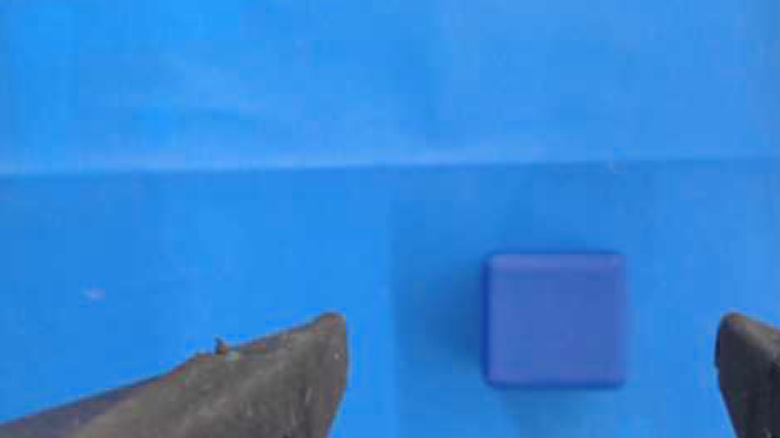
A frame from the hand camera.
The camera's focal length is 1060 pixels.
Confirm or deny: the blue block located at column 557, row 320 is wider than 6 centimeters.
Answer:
No.
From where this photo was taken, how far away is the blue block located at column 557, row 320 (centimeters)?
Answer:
29.7
